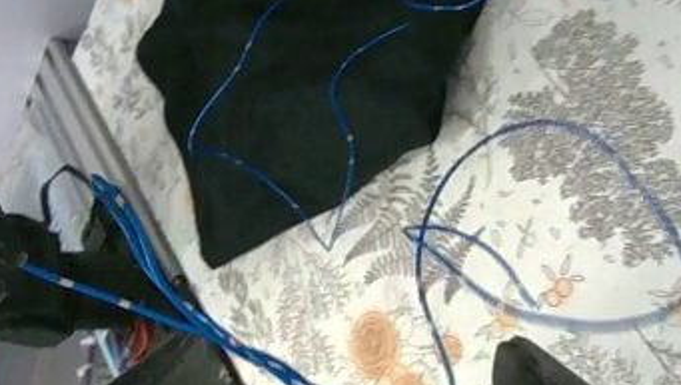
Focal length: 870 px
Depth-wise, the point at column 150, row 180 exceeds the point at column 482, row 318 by 255 mm.
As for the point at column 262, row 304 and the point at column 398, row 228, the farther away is the point at column 262, row 304.
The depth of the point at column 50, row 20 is 866 mm.
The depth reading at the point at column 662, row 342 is 385 mm.
